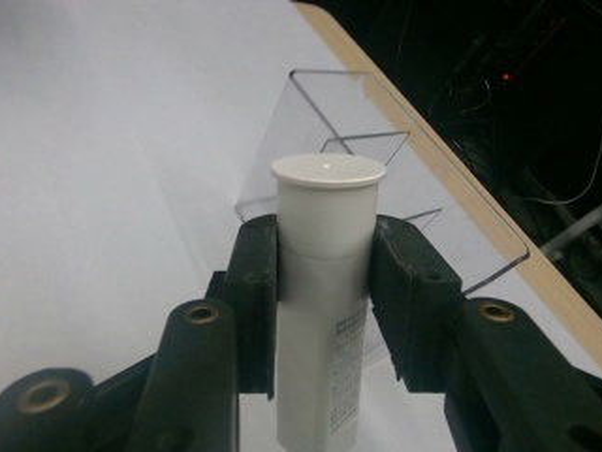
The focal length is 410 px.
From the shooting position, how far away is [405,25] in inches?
54.65

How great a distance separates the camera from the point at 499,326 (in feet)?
0.22

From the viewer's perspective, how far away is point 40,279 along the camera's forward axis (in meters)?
0.19

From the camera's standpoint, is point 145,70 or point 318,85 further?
point 145,70

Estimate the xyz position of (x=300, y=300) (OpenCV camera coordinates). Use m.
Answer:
(0.000, 0.017, 0.094)

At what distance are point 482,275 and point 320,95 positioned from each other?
12.3 centimetres

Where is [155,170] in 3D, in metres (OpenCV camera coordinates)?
(-0.094, -0.036, 0.260)

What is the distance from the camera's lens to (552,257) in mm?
1544

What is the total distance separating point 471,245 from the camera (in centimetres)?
20.4

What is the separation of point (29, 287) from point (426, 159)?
8.05 inches

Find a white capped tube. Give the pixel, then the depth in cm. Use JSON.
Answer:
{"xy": [322, 283], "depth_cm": 9.1}

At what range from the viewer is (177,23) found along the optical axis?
37.9 centimetres

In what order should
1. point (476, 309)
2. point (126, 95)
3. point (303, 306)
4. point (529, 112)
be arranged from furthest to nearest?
point (529, 112)
point (126, 95)
point (303, 306)
point (476, 309)

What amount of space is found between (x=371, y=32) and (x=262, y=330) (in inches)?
62.28

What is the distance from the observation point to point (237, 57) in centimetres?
38.4

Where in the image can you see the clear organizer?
[320,115]

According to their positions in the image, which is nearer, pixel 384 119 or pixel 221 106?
pixel 384 119

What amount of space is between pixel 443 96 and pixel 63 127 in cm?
163.0

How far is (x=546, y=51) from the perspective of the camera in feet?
5.34
